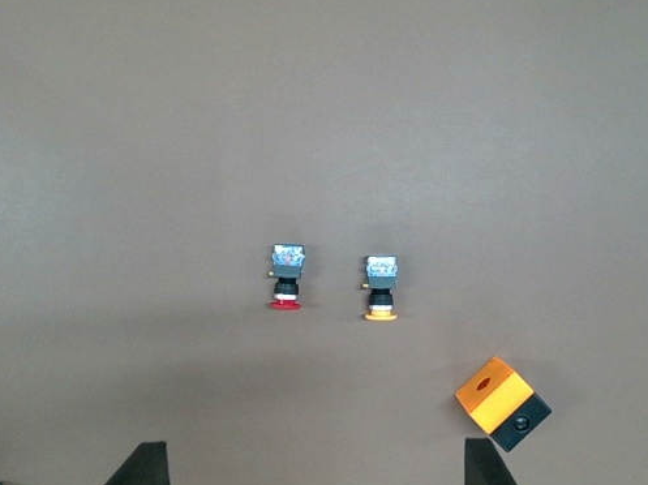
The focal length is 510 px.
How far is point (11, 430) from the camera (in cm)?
63.0
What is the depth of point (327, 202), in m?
0.615
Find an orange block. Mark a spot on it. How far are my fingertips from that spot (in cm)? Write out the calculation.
Where the fingertips would meet: pixel (316, 449), depth ≈ 16.4 cm
Orange block: pixel (496, 390), depth ≈ 56.6 cm
Forward = object depth - fingertip depth = 56.6 - 16.4 = 40.2 cm
Right of the fingertips ≈ 17.5 cm
Down from the fingertips ≈ 8.1 cm
Distance = sqrt(forward^2 + right^2 + down^2) = sqrt(40.2^2 + 17.5^2 + 8.1^2) = 44.6 cm
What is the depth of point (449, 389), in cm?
63.8
